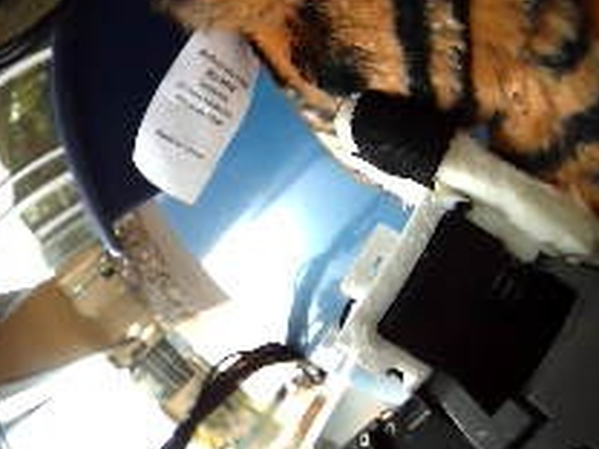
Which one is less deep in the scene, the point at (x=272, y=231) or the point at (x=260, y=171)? The point at (x=260, y=171) is closer.
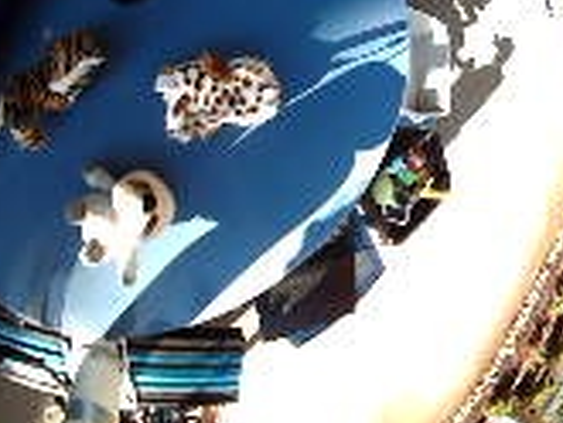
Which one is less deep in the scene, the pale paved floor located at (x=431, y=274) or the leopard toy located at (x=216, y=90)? The leopard toy is closer.
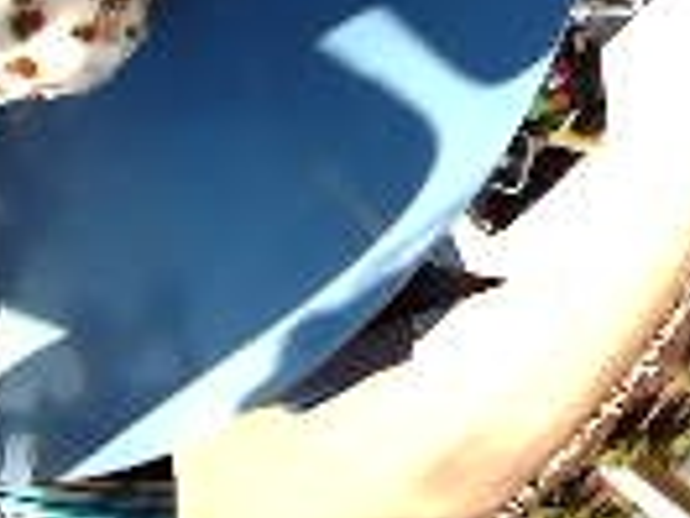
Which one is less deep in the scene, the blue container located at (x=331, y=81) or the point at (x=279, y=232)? The blue container located at (x=331, y=81) is closer.
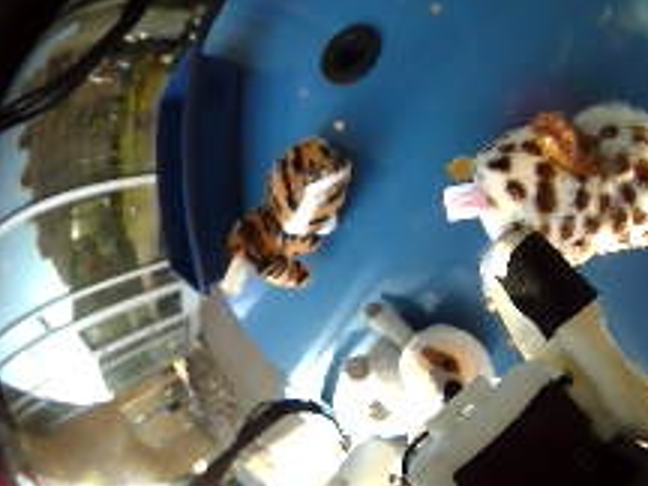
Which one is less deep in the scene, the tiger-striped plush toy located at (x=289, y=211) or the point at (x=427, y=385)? The point at (x=427, y=385) is closer.
